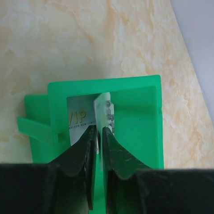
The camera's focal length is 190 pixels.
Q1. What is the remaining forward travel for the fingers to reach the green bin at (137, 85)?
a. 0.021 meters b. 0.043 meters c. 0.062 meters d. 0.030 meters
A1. b

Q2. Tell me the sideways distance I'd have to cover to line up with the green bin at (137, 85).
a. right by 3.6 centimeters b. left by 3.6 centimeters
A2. a

